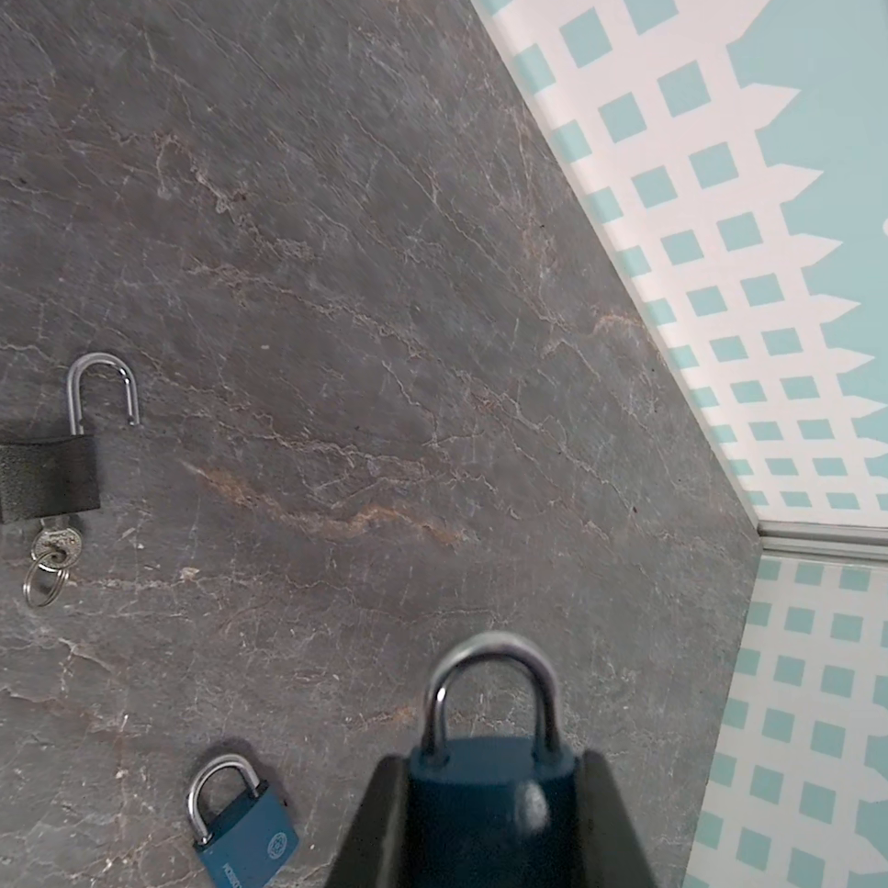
Using a camera-centered coordinate system with x right, y up, z backward, where is the silver shackle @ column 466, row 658, in inches?
=> [-0.1, -1.2, -3.5]
